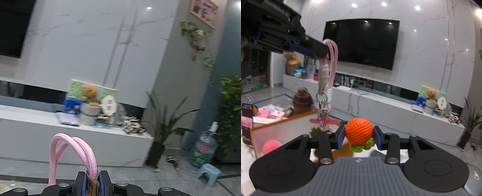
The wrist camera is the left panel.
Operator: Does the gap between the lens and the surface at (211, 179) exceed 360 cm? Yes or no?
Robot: no
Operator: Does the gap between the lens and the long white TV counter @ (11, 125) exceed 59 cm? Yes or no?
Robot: yes
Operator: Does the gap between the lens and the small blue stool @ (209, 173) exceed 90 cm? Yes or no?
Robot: yes
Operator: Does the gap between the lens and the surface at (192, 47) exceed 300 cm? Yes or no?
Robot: no
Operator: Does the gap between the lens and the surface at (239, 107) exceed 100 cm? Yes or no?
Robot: yes
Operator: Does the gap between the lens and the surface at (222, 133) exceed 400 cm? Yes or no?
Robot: no
